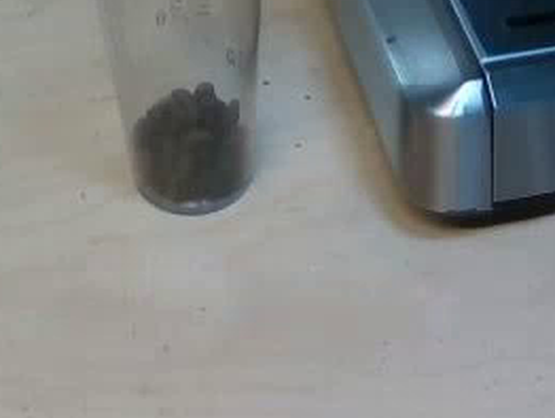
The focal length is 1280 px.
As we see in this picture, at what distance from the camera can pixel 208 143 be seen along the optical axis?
391 millimetres

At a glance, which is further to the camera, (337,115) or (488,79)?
(337,115)

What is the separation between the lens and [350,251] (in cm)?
40.8

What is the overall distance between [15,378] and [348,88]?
0.513 ft

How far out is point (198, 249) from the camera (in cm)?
40.8

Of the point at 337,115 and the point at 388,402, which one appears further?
the point at 337,115

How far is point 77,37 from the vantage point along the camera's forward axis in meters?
0.470

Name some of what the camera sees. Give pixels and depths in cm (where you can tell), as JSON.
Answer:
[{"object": "measuring glass", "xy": [172, 30]}, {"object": "espresso machine", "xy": [409, 83], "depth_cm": 38.4}]

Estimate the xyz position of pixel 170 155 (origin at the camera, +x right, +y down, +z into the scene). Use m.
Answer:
(-0.033, -0.016, 0.396)

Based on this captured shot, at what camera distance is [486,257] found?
0.406 metres

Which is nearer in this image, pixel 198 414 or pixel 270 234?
pixel 198 414

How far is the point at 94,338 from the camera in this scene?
1.271 feet

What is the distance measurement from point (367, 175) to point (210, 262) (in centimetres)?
6.2

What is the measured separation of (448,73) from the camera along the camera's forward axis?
1.253 ft

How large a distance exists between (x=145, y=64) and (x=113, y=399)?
0.322 ft

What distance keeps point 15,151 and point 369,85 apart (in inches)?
4.81

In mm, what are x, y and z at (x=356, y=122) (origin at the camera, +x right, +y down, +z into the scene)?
(27, -30, 442)

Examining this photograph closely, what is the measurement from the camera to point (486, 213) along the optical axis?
16.40 inches
